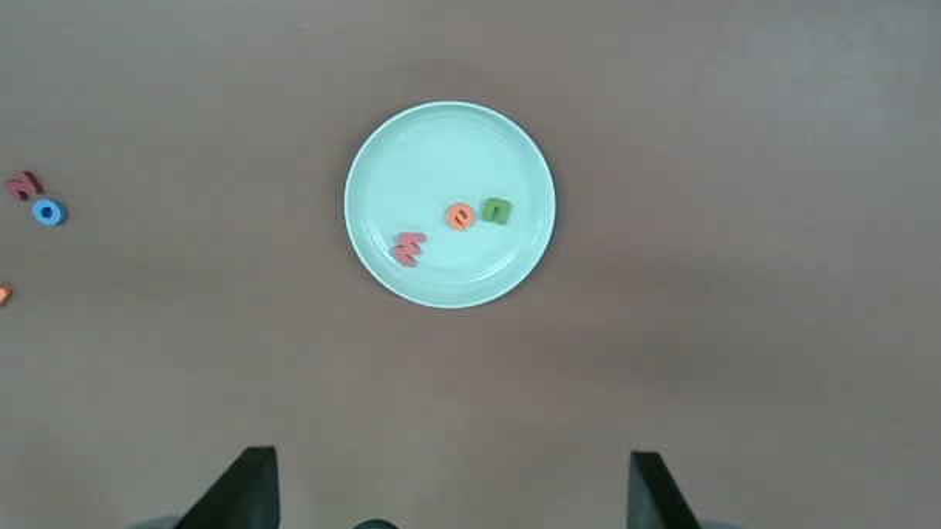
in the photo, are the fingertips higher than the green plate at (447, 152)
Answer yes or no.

no

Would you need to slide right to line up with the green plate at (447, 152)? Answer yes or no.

no

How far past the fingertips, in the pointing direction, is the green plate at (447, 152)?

0.420 m

